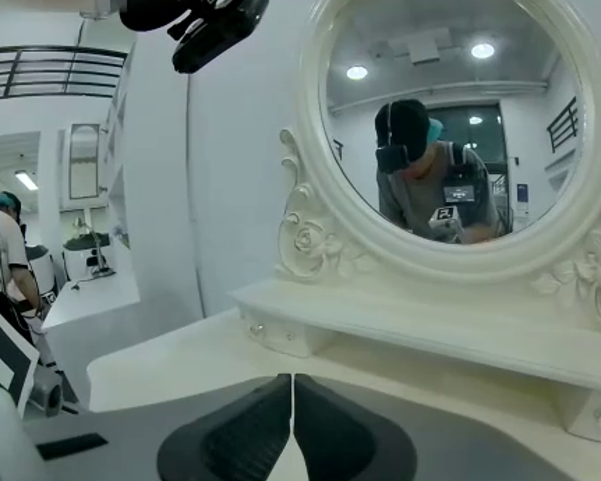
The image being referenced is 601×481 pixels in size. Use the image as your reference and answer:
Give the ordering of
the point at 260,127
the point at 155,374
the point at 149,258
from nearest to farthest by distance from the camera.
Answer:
the point at 155,374 → the point at 260,127 → the point at 149,258

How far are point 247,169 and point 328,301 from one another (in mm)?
428

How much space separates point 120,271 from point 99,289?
0.339 m

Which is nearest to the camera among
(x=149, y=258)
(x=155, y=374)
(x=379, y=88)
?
(x=155, y=374)

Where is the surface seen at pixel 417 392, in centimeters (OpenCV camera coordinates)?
(15.7, 19.3, 21.1)

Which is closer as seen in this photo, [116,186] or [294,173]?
[294,173]

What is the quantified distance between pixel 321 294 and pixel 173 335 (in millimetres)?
345

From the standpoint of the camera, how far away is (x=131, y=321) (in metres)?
0.601

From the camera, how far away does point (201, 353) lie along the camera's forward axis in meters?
0.328

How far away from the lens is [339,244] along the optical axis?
14.81 inches

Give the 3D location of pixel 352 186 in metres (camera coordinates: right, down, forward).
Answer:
(0.090, -0.096, 0.365)

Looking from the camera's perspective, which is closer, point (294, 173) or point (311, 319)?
point (311, 319)

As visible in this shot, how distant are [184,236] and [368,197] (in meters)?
0.711

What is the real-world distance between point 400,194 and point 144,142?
2.771ft

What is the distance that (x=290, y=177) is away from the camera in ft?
1.406

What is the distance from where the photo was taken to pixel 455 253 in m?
0.249

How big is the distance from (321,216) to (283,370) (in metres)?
0.274

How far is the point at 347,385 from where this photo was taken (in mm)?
240

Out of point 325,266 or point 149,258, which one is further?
point 149,258

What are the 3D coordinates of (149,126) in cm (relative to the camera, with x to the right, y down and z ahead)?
(-55.2, -44.9, 65.3)

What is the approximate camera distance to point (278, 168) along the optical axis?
50.0 cm

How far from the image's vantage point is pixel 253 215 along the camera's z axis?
0.569 metres

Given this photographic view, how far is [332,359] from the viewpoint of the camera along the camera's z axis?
305mm
